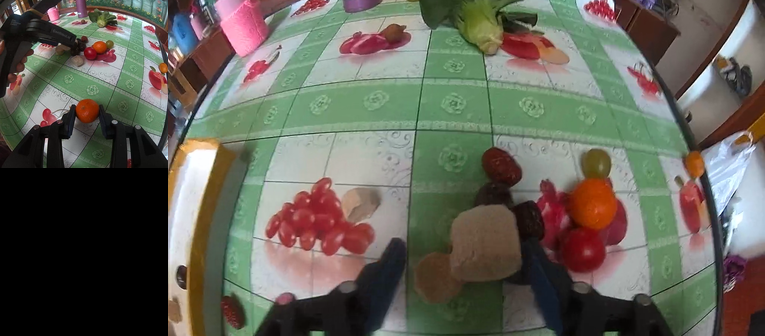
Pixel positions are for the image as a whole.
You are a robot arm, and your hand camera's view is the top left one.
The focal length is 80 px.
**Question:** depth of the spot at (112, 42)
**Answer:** 18.8 cm

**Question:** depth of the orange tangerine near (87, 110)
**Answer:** 9.4 cm

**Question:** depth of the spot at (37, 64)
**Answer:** 20.9 cm

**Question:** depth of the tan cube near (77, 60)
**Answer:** 16.6 cm

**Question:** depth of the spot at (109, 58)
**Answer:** 18.5 cm

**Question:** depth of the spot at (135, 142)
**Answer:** 4.3 cm

